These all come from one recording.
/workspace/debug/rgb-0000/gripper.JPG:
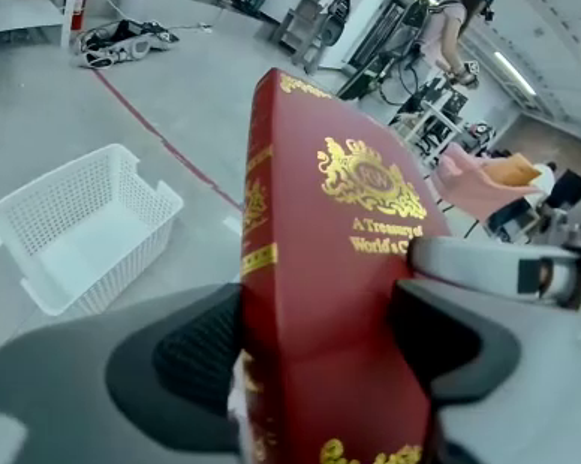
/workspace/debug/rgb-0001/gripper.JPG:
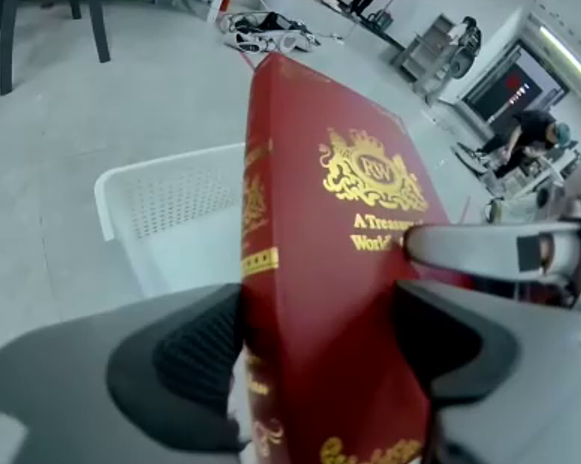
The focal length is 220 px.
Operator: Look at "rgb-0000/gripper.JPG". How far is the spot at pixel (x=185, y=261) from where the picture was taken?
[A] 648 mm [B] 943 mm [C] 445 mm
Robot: [A] 648 mm
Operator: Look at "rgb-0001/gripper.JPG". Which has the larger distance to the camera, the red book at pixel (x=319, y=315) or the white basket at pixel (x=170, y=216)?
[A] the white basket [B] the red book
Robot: [A] the white basket
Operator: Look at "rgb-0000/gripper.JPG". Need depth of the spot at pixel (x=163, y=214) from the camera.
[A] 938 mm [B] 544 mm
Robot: [B] 544 mm
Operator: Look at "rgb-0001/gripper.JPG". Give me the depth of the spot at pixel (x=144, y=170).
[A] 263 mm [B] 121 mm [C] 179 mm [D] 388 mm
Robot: [A] 263 mm
